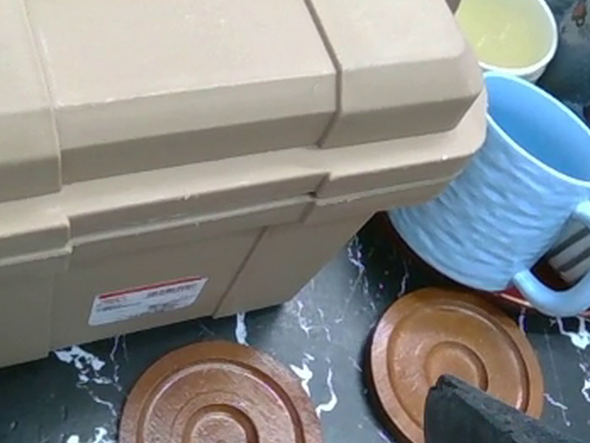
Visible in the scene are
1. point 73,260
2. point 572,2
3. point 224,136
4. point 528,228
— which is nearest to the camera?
point 224,136

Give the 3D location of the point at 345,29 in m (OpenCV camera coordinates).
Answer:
(0.015, -0.060, 0.244)

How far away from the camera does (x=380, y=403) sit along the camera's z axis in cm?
41.1

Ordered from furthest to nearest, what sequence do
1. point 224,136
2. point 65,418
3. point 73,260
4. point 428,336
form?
point 428,336
point 65,418
point 73,260
point 224,136

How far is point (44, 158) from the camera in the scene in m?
0.201

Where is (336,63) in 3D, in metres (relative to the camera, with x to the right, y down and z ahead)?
(0.012, -0.048, 0.237)

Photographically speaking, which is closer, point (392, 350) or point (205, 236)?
point (205, 236)

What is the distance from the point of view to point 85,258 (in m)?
0.249

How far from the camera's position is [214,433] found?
37.8cm

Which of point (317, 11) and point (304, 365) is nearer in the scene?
point (317, 11)

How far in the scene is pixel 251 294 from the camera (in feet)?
1.256

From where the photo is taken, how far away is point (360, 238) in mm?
473

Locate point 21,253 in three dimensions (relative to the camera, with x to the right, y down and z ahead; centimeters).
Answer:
(-8.5, 1.0, 22.0)

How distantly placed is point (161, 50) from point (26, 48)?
0.039 m

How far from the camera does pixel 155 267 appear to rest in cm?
30.2

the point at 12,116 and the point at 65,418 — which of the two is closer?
the point at 12,116

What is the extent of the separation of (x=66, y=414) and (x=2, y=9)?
226 mm

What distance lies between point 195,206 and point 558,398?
0.314m

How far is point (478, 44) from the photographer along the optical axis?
0.467m

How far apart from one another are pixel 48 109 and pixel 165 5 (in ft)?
0.172

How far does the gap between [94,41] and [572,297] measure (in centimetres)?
30.2

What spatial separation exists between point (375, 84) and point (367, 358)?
223 millimetres

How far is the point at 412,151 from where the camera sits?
0.264 meters
